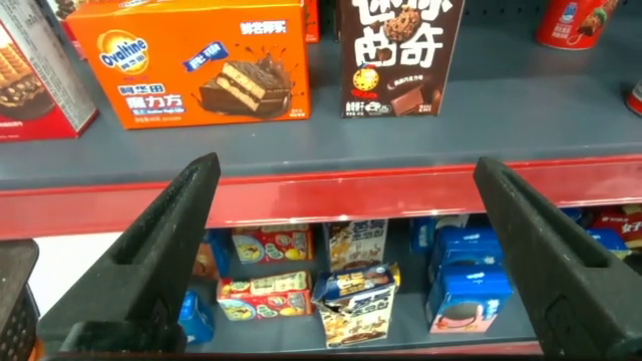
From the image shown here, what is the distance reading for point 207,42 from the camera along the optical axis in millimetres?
248

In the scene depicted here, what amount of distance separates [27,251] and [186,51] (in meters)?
0.213

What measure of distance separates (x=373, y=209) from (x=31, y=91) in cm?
29.2

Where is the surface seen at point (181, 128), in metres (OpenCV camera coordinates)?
(-0.126, -0.050, 0.296)

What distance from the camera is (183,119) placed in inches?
11.51

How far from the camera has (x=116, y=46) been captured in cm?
24.7

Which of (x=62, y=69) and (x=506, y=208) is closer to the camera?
(x=506, y=208)

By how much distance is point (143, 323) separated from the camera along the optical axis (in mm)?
70

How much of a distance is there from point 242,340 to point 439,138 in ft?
1.605

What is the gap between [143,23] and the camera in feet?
0.777

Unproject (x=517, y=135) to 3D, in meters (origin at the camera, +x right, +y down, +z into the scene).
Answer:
(0.166, -0.040, 0.273)

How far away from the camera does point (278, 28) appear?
0.242 meters

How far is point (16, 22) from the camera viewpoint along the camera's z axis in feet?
0.785

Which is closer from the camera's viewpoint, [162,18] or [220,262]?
[162,18]

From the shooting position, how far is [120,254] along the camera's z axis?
0.079 meters

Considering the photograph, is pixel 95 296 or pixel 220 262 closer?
pixel 95 296

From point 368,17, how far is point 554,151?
0.181m

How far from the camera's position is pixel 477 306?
0.501 meters

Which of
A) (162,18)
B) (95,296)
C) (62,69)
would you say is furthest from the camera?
(62,69)

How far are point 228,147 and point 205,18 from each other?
3.84 inches

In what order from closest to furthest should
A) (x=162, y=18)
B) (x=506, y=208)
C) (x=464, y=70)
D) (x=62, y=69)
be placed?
(x=506, y=208) < (x=162, y=18) < (x=62, y=69) < (x=464, y=70)

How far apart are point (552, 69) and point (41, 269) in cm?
55.2

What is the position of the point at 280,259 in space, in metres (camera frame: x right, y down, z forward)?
(-0.080, 0.151, 0.656)
